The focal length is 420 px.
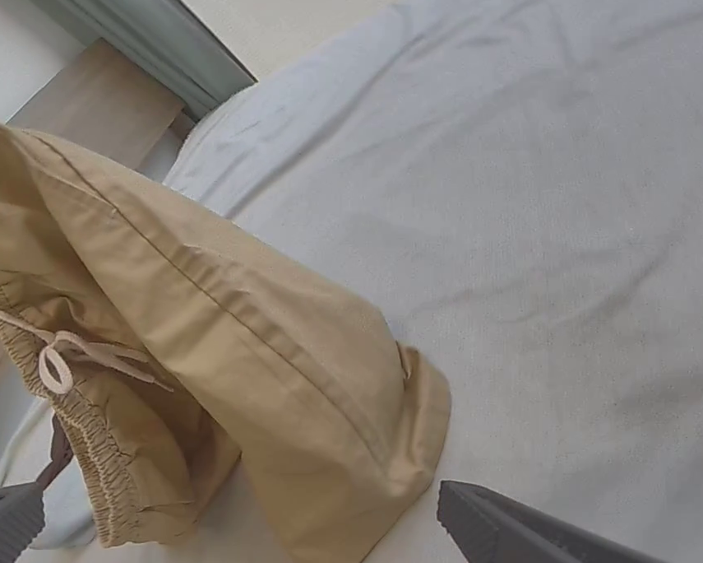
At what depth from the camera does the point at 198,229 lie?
258 mm

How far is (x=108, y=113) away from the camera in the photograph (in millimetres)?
1131

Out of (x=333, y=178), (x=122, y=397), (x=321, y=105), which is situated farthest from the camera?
(x=321, y=105)

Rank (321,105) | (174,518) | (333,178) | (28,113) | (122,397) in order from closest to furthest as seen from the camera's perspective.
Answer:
(122,397)
(174,518)
(333,178)
(321,105)
(28,113)

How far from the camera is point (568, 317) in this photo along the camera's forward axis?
291 mm

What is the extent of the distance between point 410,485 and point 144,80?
1481 mm

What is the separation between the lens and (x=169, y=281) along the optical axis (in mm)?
232

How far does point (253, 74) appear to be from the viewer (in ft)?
4.471

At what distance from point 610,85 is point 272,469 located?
455mm

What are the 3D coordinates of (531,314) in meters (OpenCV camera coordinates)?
(0.132, 0.023, 0.311)

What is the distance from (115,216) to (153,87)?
133.3cm

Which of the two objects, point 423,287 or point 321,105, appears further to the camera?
point 321,105

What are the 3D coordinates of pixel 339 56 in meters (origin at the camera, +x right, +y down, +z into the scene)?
(-0.008, -0.513, 0.920)

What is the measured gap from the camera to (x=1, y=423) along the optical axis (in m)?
0.756

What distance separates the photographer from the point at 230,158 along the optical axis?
930 mm

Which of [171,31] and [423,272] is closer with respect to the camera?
[423,272]

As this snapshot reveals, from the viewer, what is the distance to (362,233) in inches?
19.07

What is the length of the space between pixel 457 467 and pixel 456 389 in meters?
0.057

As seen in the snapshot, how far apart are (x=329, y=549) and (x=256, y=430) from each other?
10.8 cm

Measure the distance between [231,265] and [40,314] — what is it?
0.136 metres

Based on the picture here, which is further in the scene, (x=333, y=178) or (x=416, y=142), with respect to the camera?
(x=333, y=178)

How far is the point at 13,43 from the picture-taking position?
0.963 m

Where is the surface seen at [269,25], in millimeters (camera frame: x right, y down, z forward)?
(-230, -826, 1231)
